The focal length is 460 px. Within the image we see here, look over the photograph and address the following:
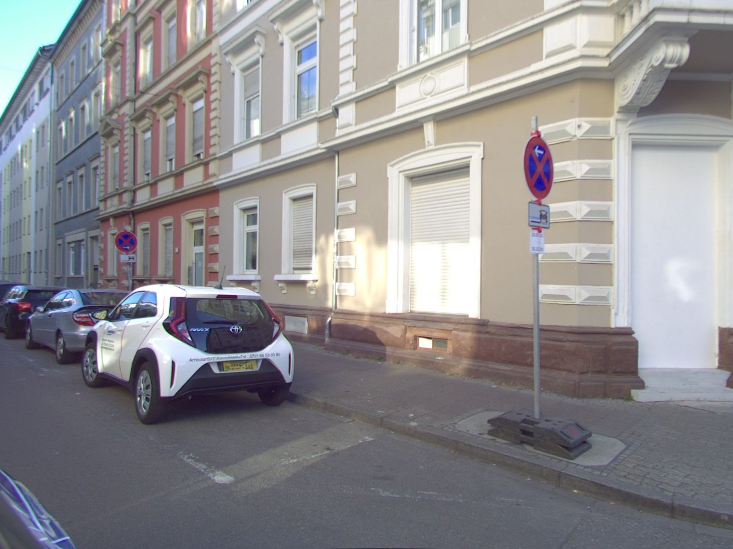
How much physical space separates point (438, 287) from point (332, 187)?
3481 mm

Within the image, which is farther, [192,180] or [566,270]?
[192,180]

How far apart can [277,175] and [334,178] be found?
2.23m

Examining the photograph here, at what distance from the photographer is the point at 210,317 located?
206 inches

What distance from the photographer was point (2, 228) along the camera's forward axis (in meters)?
44.8

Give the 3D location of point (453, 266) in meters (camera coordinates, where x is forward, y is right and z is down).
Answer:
(7.62, 1.47, -0.13)

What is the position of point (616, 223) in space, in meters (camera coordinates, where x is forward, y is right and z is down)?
(5.82, 3.26, -0.64)

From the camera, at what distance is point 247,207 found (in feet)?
41.7

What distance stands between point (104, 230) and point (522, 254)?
67.2 feet

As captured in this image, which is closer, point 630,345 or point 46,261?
point 630,345

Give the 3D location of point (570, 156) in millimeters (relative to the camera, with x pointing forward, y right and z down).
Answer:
(6011, 2732, -1545)

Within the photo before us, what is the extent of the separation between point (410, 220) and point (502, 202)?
204cm

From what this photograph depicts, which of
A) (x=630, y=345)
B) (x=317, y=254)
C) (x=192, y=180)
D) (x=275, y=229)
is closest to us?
(x=630, y=345)

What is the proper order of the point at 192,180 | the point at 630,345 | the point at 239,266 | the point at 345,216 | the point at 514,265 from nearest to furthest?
1. the point at 630,345
2. the point at 514,265
3. the point at 345,216
4. the point at 239,266
5. the point at 192,180

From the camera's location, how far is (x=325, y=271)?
32.9 ft

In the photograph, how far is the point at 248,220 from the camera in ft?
42.6

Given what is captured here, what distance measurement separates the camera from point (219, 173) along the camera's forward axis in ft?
44.5

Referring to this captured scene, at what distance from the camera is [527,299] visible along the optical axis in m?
6.35

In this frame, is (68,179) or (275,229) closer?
(275,229)

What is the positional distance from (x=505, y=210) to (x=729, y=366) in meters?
3.55

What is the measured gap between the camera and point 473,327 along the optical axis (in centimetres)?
692

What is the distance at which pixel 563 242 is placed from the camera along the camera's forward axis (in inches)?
235

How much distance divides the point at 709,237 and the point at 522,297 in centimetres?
258
